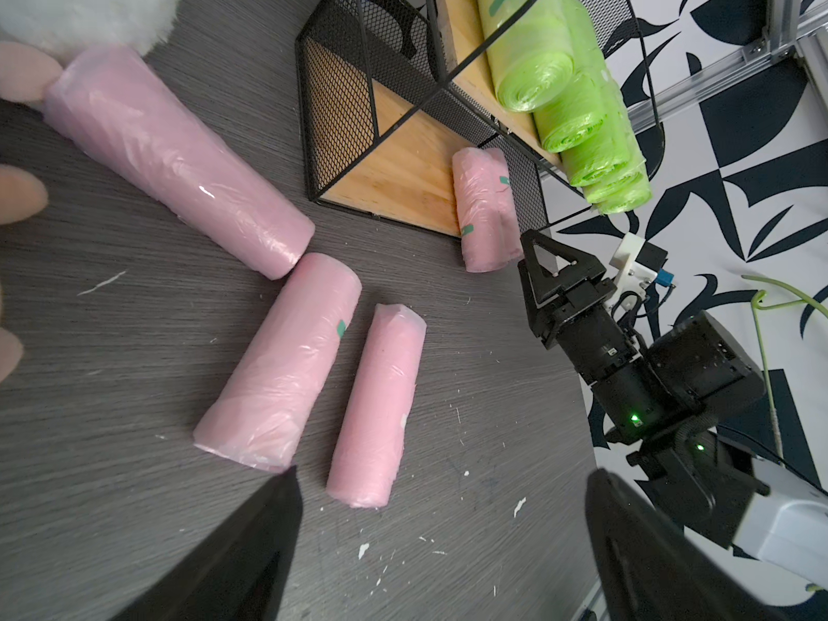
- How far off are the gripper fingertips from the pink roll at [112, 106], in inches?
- approximately 9.0in
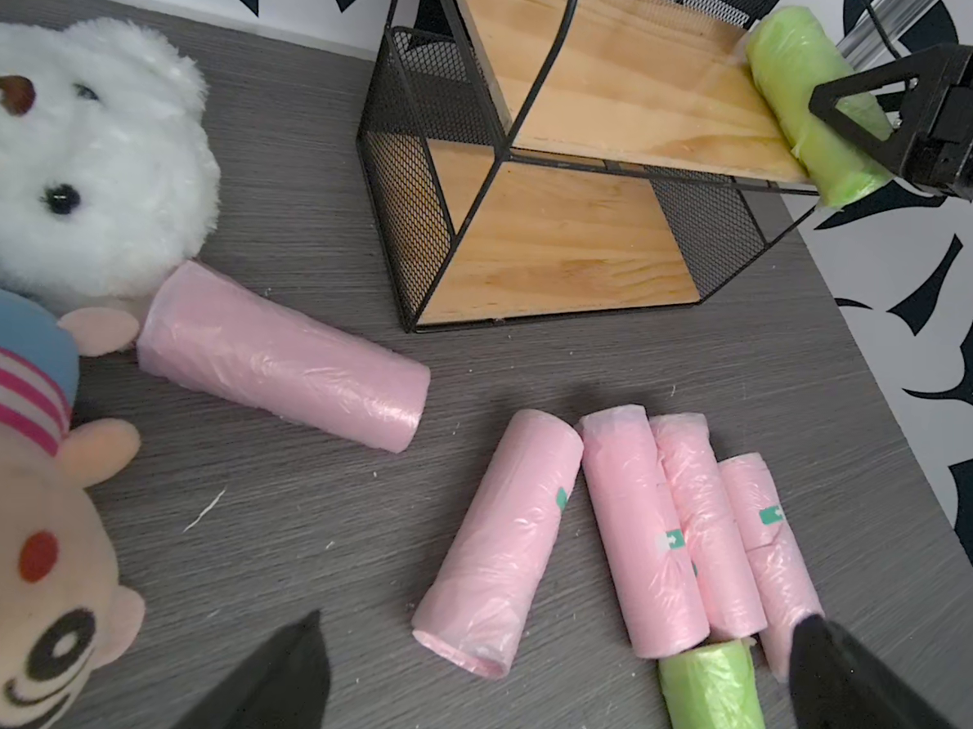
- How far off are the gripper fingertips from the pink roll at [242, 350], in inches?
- approximately 9.3in
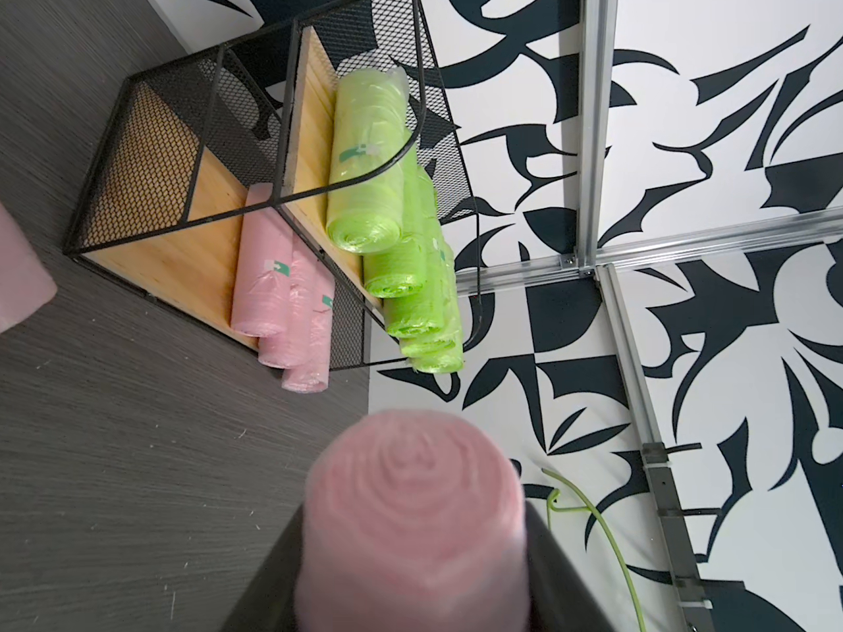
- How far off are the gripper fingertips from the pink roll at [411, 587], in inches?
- approximately 1.3in
